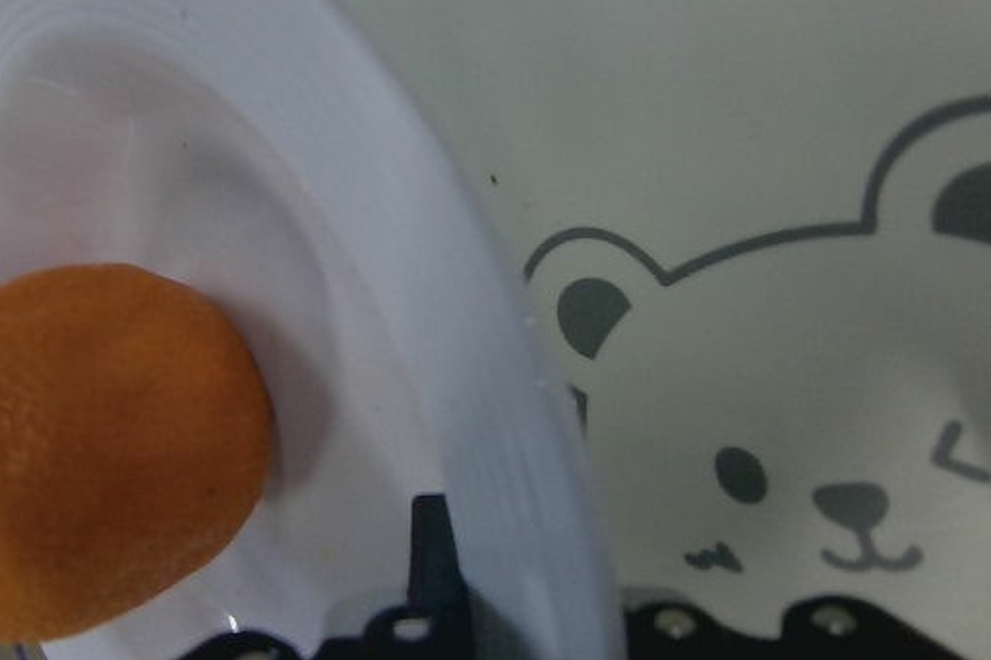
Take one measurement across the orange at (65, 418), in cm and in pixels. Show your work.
True size: about 6.3 cm
Edges: (20, 277), (127, 611)
Size in pixels = sqrt((127 - 20)^2 + (611 - 277)^2) = 351 px
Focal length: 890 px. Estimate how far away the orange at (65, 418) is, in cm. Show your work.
Distance from the camera = focal length * true size / size in pixels = 890 * 6.3 / 351 = 16.0 cm
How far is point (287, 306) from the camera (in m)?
0.175
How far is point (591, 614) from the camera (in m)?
0.103
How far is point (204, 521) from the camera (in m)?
0.165
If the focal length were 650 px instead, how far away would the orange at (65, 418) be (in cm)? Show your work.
Distance from the camera = focal length * true size / size in pixels = 650 * 6.3 / 351 = 11.7 cm
